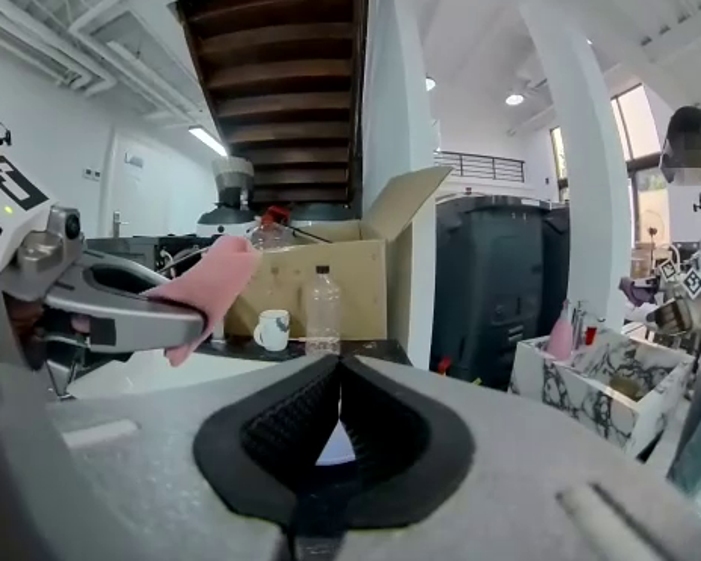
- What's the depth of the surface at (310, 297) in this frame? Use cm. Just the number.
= 50.6
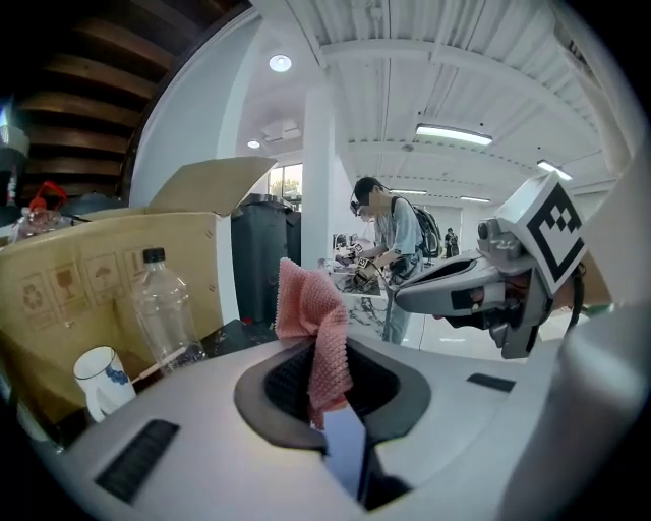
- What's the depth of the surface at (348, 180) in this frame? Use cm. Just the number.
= 349.7
